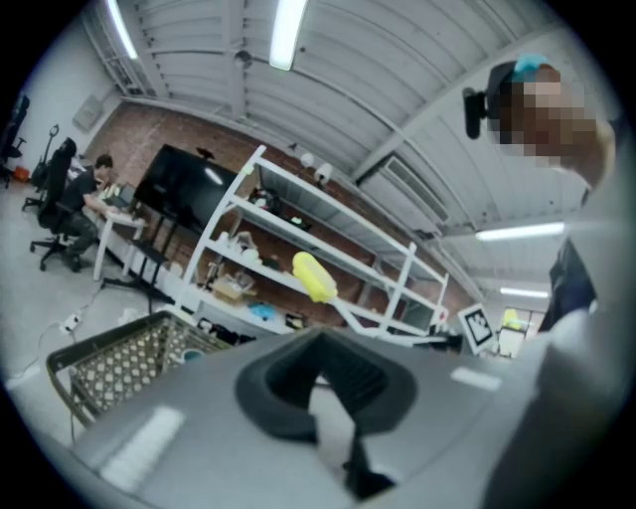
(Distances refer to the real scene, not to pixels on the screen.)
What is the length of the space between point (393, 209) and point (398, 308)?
157.0 centimetres

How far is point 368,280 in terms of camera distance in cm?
203.9

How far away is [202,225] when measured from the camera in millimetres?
1160

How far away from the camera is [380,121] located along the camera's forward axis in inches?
47.34

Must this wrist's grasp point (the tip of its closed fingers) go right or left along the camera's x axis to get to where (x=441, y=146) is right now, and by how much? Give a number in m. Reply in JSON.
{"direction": "right", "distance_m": 1.247}

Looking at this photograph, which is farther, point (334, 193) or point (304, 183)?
point (334, 193)

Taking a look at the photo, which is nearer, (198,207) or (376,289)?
(198,207)

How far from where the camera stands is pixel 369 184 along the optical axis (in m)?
1.804

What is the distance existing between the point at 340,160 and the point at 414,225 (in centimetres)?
151.4

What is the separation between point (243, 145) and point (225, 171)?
0.841 meters

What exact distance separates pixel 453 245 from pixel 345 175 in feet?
8.429

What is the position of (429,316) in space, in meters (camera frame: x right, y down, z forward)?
(1.606, 0.902, 1.811)

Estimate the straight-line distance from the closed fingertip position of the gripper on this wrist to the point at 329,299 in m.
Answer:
0.116

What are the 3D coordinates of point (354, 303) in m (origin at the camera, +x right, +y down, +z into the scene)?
(0.491, 0.696, 2.051)

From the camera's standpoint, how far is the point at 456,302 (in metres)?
2.980

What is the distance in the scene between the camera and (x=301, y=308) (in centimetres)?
183.9

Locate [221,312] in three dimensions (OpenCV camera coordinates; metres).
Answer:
(-1.139, 0.667, 1.485)

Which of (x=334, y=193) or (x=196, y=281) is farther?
(x=334, y=193)

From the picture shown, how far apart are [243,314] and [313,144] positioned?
2.310m

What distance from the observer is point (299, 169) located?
188.7cm

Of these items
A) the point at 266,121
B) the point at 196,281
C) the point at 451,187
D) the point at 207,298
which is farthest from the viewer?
the point at 266,121

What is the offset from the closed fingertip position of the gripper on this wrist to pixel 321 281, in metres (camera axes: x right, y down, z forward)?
(-0.005, -0.013, 0.113)

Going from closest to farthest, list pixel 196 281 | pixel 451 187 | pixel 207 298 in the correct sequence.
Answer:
1. pixel 207 298
2. pixel 196 281
3. pixel 451 187

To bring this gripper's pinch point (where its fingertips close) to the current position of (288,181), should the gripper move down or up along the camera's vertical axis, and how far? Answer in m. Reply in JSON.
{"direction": "up", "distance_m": 0.754}

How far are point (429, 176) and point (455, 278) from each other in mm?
2931

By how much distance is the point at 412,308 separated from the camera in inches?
82.38

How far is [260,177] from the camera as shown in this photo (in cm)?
144.2
